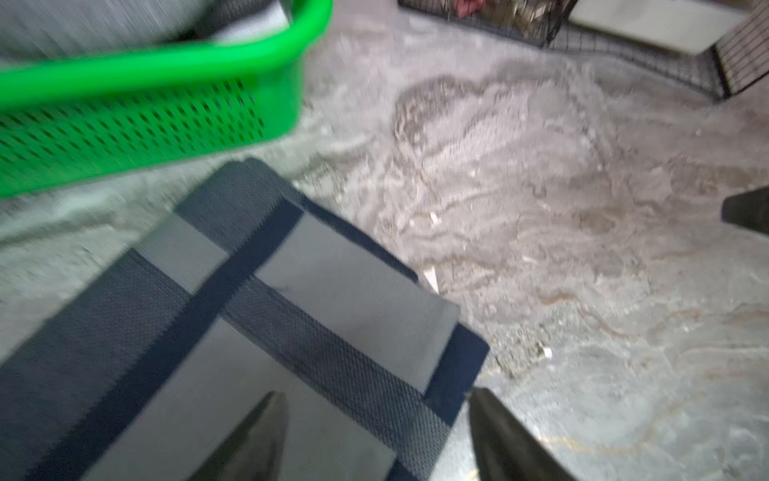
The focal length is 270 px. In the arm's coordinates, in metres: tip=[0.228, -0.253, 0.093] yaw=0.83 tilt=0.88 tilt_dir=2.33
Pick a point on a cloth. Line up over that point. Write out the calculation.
Cloth: at (332, 282)
Spot straight below the gripper: (367, 384)
Offset right in the picture ≈ -0.026 m
Offset up in the picture ≈ 0.061 m
Picture right, in the arm's axes = (cos(yaw), sin(yaw)) = (cos(0.83), sin(0.83)) = (0.675, 0.738)
Picture up, in the arm's axes = (-sin(yaw), cos(yaw)) = (-0.738, 0.675)
Move = offset right × picture right + offset up × picture up = -0.026 × (0.675, 0.738) + 0.061 × (-0.738, 0.675) = (-0.063, 0.022) m
New position = tip + move = (0.228, -0.253) + (-0.063, 0.022) = (0.165, -0.231) m
Length of the move = √((-0.063)² + 0.022²) = 0.067 m
Already lined up (within 0.02 m)? 0.067 ≥ 0.02, so no
